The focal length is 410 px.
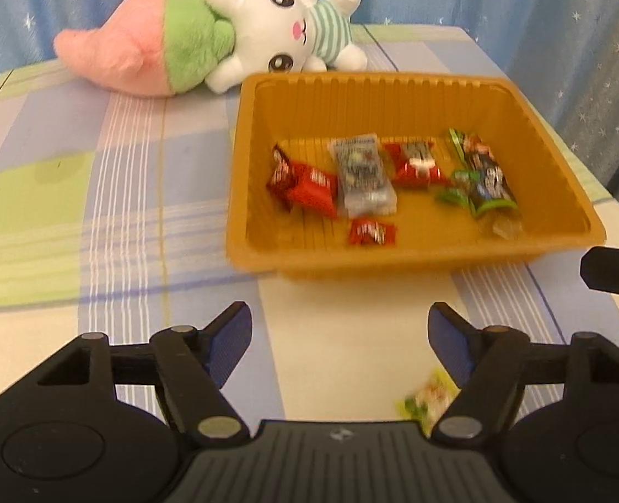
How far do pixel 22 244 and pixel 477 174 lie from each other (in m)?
0.43

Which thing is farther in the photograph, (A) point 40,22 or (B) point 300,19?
(A) point 40,22

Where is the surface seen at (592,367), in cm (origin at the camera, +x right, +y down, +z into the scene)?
(6.5, 2.9, 7.7)

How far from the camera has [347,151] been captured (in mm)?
358

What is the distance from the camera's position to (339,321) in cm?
29.5

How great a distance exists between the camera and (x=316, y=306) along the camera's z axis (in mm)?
301

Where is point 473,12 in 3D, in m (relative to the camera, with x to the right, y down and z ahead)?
(0.327, -0.478, 0.684)

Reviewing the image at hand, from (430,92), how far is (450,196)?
11.0 centimetres

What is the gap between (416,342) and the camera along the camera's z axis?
0.28m

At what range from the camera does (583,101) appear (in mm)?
969

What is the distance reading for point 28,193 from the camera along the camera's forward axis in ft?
1.16

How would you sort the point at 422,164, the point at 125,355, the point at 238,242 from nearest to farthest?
1. the point at 125,355
2. the point at 238,242
3. the point at 422,164

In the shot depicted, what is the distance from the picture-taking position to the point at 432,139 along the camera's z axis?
0.40 m

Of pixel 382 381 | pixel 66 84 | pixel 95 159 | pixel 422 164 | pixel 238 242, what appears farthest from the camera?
pixel 66 84

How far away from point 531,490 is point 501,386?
29mm

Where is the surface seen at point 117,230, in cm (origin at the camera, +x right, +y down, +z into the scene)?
(-16.8, -1.5, 33.3)

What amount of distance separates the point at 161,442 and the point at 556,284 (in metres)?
0.34

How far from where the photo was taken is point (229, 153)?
15.34 inches

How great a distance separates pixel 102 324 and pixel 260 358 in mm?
126

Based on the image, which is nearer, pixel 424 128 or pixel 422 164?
pixel 422 164

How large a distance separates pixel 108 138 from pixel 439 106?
353mm

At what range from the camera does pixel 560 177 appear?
293 millimetres

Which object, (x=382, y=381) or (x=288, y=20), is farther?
(x=288, y=20)
